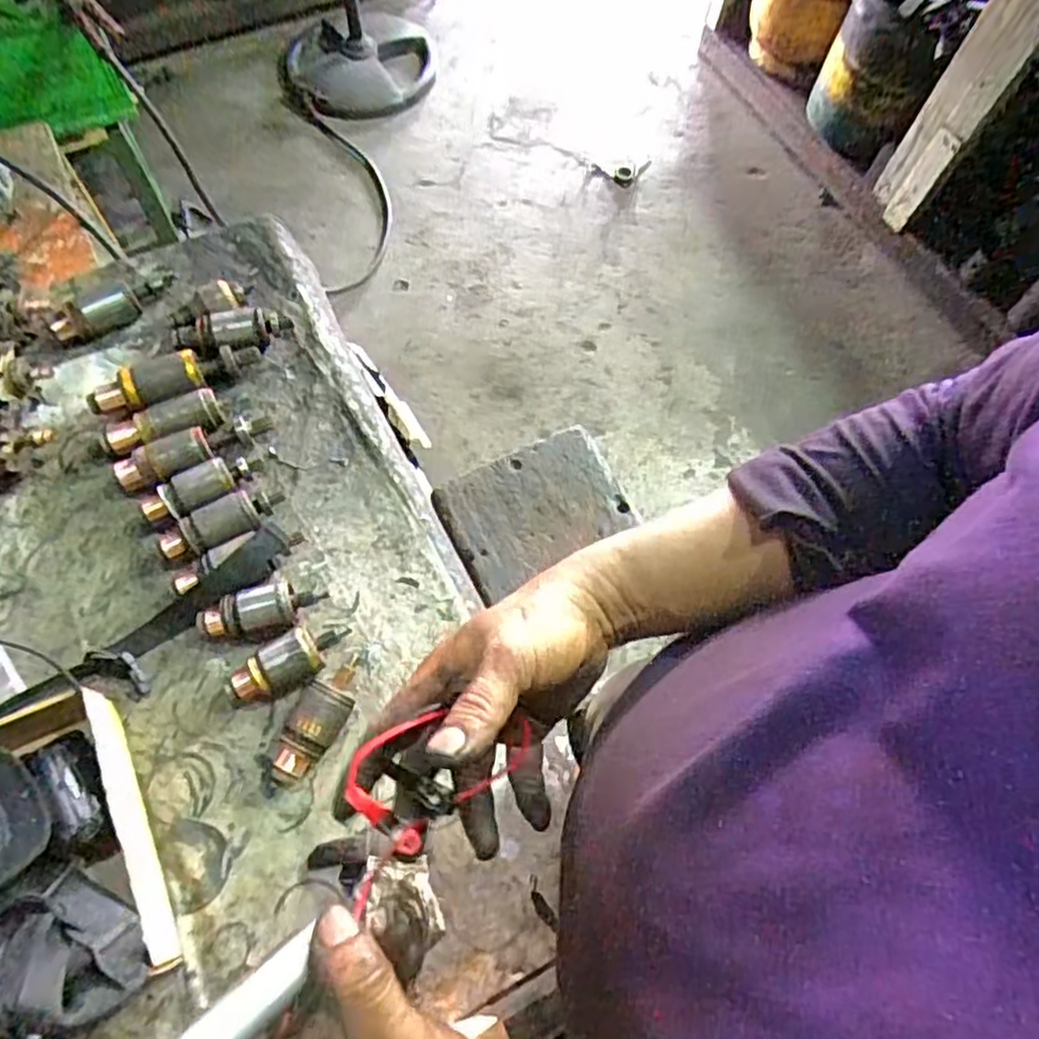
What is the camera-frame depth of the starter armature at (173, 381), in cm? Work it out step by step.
Edge pixels: (89, 407), (257, 347)
True size parallel to the image plane ≈ 22.5 cm
Size in the image = √((257 - 89)² + (407 - 347)²) = 178 px
Focal length ≈ 720 px
Distance from the camera = focal length × true size / size in the image = 720 × 22.5 / 178 = 91.0 cm
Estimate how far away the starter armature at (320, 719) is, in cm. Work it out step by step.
Edge pixels: (355, 653), (279, 785)
True size parallel to the image plane ≈ 15.7 cm
Size in the image = √((355 - 279)² + (785 - 653)²) = 152 px
Distance from the camera = focal length × true size / size in the image = 720 × 15.7 / 152 = 74.4 cm
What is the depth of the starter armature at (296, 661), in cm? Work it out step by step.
Edge pixels: (232, 696), (348, 628)
True size parallel to the image plane ≈ 14.4 cm
Size in the image = √((348 - 232)² + (696 - 628)²) = 134 px
Distance from the camera = focal length × true size / size in the image = 720 × 14.4 / 134 = 77.4 cm
